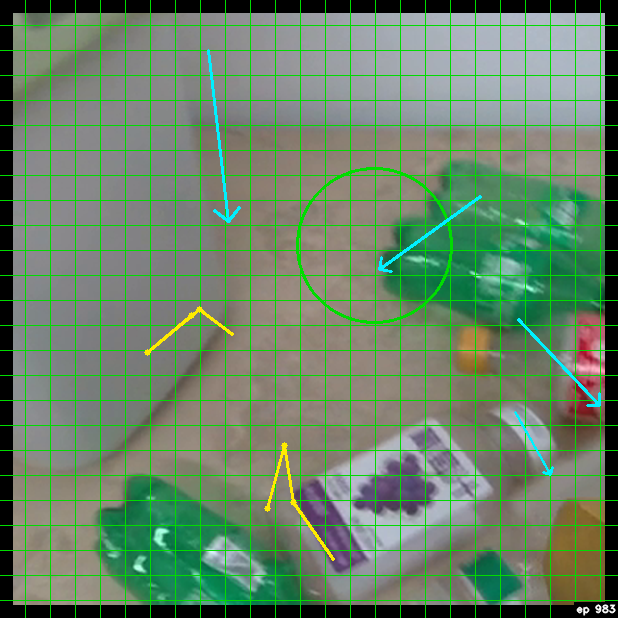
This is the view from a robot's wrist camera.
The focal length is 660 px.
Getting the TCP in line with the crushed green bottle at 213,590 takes 5mm to the left and 215mm down.
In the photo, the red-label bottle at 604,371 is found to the right of the gripper.
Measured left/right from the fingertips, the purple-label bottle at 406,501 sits 96mm to the right.
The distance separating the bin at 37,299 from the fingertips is 251mm.
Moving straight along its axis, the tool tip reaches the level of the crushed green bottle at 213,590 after 162mm.
